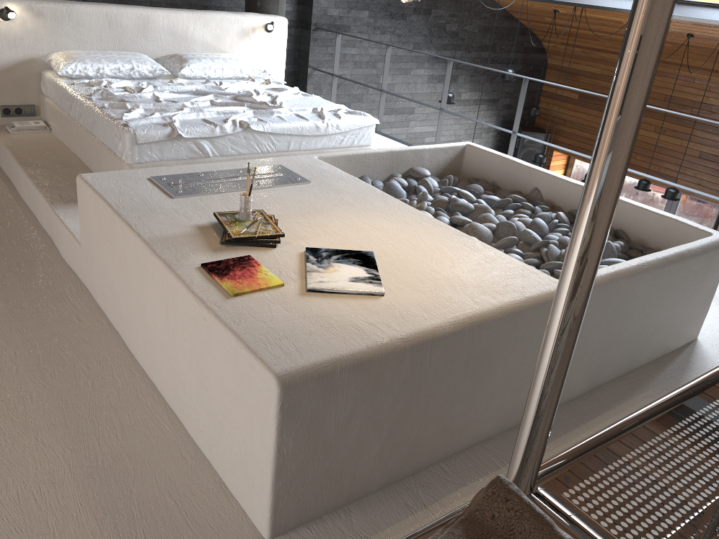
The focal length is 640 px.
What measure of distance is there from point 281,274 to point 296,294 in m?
0.15

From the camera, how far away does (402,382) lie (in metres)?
1.96

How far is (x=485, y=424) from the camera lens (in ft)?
7.84

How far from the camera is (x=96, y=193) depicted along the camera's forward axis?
108 inches

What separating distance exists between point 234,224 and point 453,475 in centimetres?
124

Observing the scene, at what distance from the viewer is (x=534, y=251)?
3.14 meters

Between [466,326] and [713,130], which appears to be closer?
[466,326]

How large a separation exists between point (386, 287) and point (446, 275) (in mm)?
270

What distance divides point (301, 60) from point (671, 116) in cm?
526

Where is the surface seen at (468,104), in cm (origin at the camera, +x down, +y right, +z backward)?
(-252, 166, -975)

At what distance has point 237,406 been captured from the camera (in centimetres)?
188

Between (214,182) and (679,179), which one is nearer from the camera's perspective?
(214,182)

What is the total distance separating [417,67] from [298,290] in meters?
7.41

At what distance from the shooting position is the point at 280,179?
10.4 ft

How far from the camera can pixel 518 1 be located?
8836 millimetres

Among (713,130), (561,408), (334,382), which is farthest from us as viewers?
(713,130)

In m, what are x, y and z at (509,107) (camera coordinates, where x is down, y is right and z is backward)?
(-2.62, 2.42, -10.35)

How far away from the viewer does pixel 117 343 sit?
2.75 m

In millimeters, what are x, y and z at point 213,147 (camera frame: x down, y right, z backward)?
(-744, -891, -3885)

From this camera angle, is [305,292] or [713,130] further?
[713,130]

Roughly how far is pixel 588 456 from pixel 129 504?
1765 millimetres

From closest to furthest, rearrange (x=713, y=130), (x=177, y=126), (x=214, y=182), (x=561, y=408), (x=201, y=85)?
(x=561, y=408)
(x=214, y=182)
(x=177, y=126)
(x=201, y=85)
(x=713, y=130)

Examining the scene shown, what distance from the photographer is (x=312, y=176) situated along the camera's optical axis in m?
3.29
